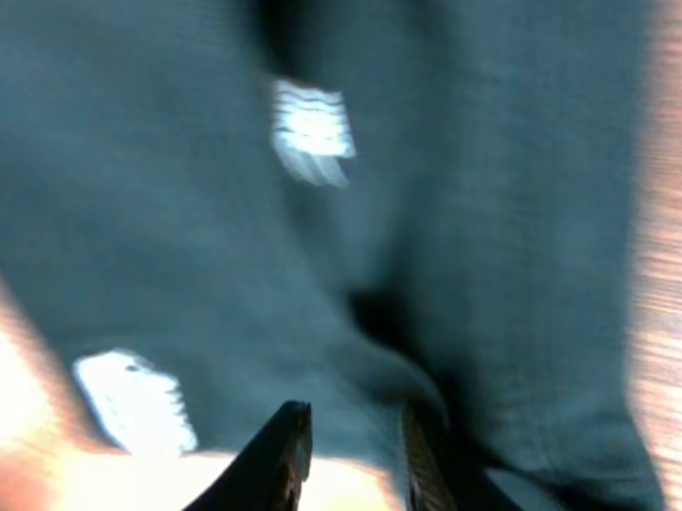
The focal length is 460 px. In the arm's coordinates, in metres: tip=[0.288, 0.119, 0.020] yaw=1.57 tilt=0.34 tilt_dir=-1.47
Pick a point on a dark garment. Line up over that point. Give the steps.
Dark garment: at (424, 284)
Spot straight below the gripper: (394, 337)
Offset right in the picture ≈ 0.006 m
Offset up in the picture ≈ 0.018 m
Picture right, in the arm's axes = (cos(yaw), sin(yaw)) = (cos(1.57), sin(1.57)) = (0.001, 1.000)
Picture up, in the arm's axes = (-sin(yaw), cos(yaw)) = (-1.000, 0.001)
Move = offset right · picture right + offset up · picture up = 0.006 · (0.001, 1.000) + 0.018 · (-1.000, 0.001) = (-0.018, 0.006) m
New position = tip + move = (0.288, 0.119) + (-0.018, 0.006) = (0.270, 0.125) m
Distance to move = √((-0.018)² + 0.006²) = 0.019 m
Lined up already (within 0.02 m)? 0.019 < 0.02, so yes
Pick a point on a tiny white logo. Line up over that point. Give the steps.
Tiny white logo: at (134, 395)
Spot straight below the gripper: (394, 337)
Offset right in the picture ≈ -0.107 m
Offset up in the picture ≈ -0.058 m
Picture right, in the arm's axes = (cos(yaw), sin(yaw)) = (cos(1.57), sin(1.57)) = (0.001, 1.000)
Picture up, in the arm's axes = (-sin(yaw), cos(yaw)) = (-1.000, 0.001)
Move = offset right · picture right + offset up · picture up = -0.107 · (0.001, 1.000) + (-0.058) · (-1.000, 0.001) = (0.058, -0.107) m
New position = tip + move = (0.288, 0.119) + (0.058, -0.107) = (0.346, 0.012) m
Distance to move = √(0.058² + (-0.107)²) = 0.122 m
Lined up already (within 0.02 m)? 0.122 ≥ 0.02, so no
